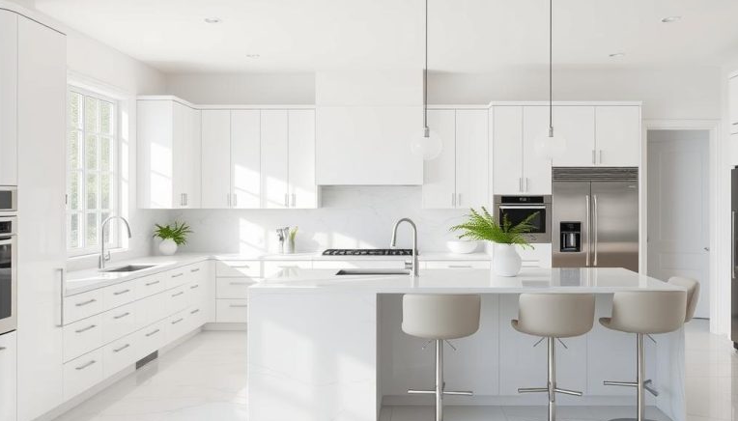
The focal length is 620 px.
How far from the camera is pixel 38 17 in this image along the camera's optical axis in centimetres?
365

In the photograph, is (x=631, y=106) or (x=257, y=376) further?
(x=631, y=106)

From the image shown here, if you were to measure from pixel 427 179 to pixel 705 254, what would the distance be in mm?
3550

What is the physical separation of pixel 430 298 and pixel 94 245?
3.67 meters

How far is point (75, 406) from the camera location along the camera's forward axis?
14.1 ft

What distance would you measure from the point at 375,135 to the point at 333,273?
2.31 meters

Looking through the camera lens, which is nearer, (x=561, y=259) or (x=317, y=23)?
(x=317, y=23)

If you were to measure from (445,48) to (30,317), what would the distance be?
393 cm

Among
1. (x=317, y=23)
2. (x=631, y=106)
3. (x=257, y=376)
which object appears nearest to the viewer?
(x=257, y=376)

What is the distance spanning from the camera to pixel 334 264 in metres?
6.30

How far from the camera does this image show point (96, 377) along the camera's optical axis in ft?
14.4

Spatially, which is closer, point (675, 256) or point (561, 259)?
point (561, 259)

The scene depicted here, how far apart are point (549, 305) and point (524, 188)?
3002mm

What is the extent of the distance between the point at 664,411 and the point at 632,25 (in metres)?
2.95

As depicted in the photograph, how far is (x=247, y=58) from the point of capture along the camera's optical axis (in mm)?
6147

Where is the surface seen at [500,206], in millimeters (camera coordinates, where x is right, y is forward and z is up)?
(1325, 6187, 43)

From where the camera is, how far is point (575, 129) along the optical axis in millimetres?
6128

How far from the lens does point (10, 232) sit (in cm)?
345

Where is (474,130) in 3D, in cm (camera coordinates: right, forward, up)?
(111, 645, 83)

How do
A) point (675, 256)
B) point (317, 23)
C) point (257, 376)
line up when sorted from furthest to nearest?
point (675, 256), point (317, 23), point (257, 376)

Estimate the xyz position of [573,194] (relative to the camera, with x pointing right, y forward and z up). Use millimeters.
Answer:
(2048, 6153, 159)

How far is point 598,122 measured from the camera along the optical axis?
241 inches

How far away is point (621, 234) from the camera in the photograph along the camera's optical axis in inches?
242
